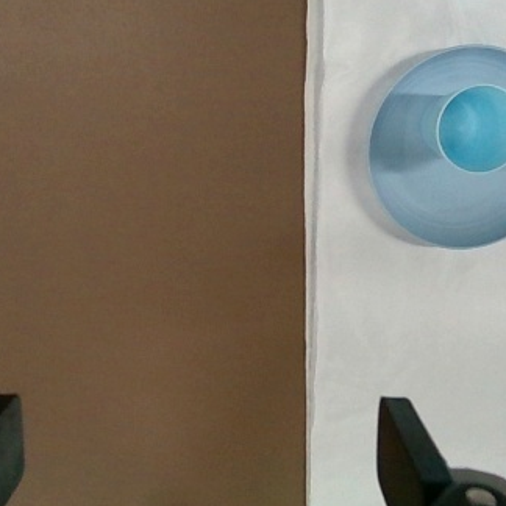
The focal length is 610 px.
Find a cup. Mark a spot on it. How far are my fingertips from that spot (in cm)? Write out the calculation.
Where the fingertips would meet: at (199, 432), depth ~ 16.4 cm
Cup: at (478, 127), depth ~ 58.3 cm
Forward = object depth - fingertip depth = 58.3 - 16.4 = 41.9 cm
Right of the fingertips ~ 24.3 cm
Down from the fingertips ~ -13.6 cm
Total distance = sqrt(forward**2 + right**2 + down**2) = sqrt(41.9**2 + 24.3**2 + (-13.6)**2) = 50.3 cm
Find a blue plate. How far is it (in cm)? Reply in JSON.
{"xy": [419, 178], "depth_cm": 60.8}
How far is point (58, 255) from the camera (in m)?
0.620
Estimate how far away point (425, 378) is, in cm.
65.5
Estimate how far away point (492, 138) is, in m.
0.576
